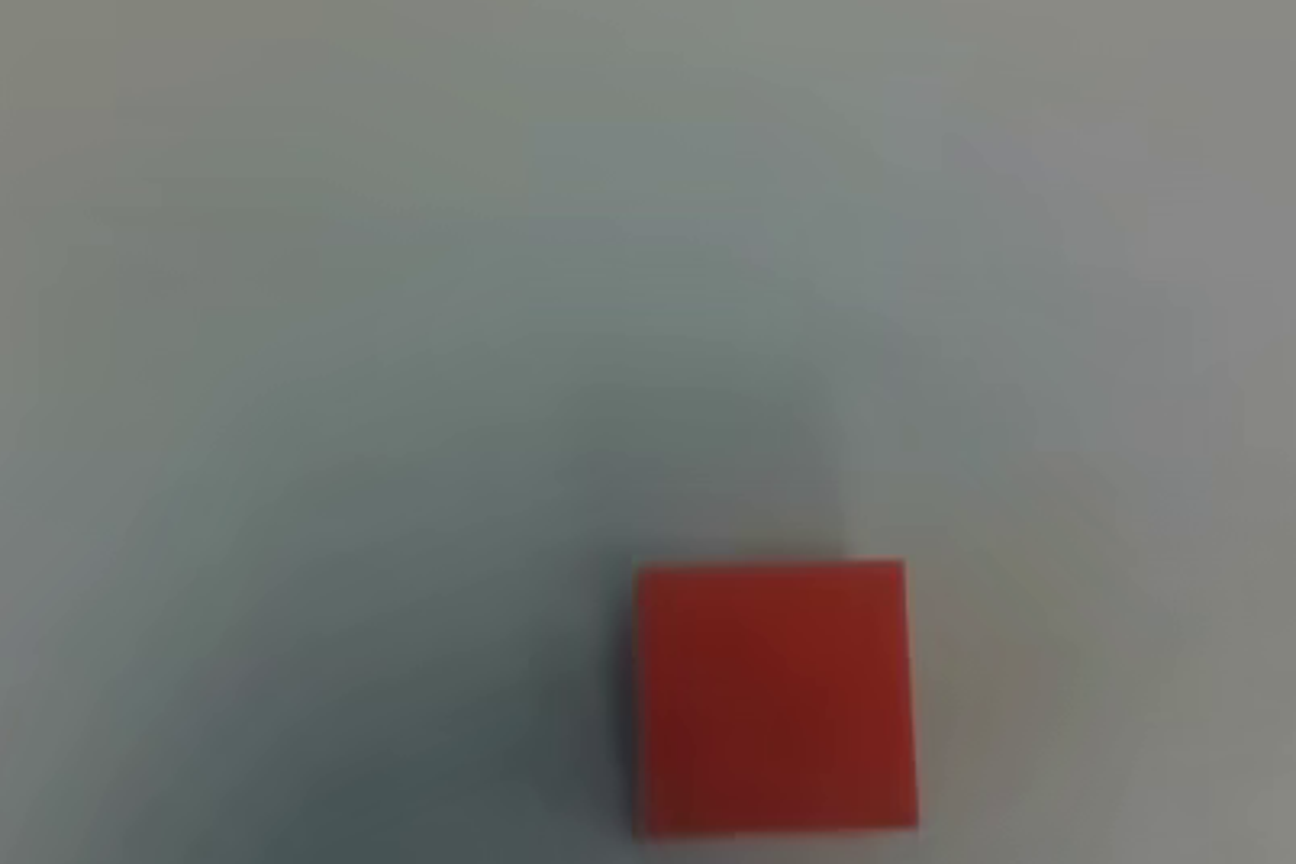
> the red block at [775, 720], width
Use centimetres. Just the number.
4.0
> Please tell me the depth of the red block at [775, 720] as seen from the camera. Use centimetres. Just the number.
29.0
